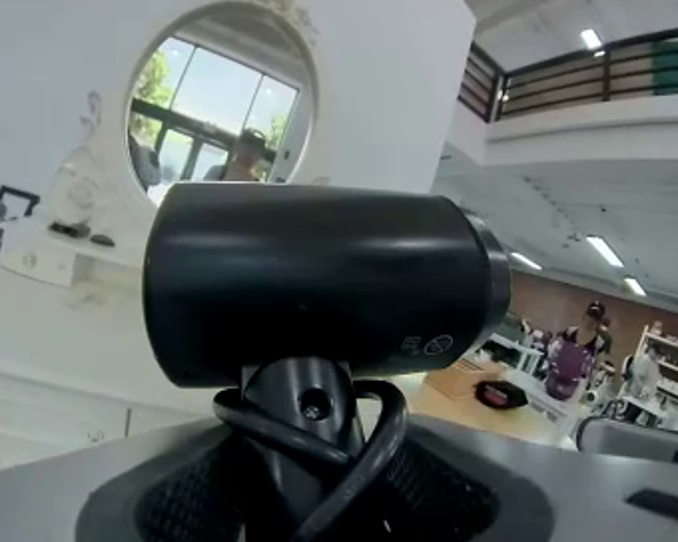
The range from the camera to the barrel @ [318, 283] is 3.6 inches.
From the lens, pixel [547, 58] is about 107.3 inches away.
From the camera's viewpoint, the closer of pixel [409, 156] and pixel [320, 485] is pixel [320, 485].
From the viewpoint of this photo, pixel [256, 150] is 28.8 inches away.
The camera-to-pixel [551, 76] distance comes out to 109.5 inches.
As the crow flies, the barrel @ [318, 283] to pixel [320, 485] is 2.6 inches.
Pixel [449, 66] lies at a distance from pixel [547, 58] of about 127.3 inches.
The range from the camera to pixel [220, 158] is 27.5 inches.
